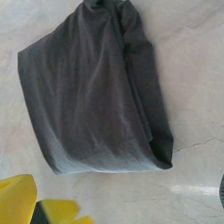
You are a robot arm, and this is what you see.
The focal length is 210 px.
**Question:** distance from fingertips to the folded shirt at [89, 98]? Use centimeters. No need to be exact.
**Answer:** approximately 18 cm

